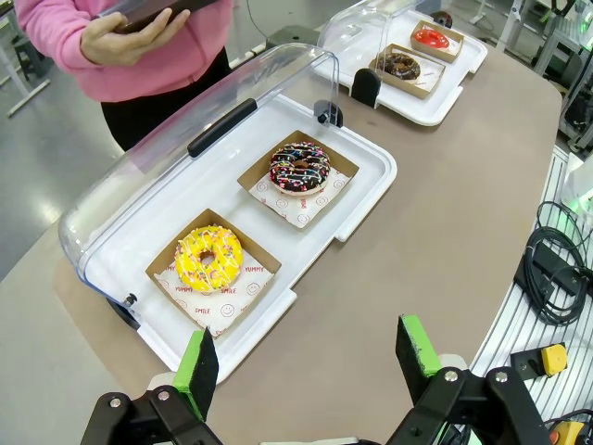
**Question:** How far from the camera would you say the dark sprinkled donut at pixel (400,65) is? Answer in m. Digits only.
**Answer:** 0.646

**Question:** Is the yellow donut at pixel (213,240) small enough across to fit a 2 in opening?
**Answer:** No.

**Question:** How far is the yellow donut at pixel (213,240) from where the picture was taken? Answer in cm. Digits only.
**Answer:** 44.5

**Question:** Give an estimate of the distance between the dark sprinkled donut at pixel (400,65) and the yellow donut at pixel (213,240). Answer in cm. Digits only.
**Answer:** 54.0

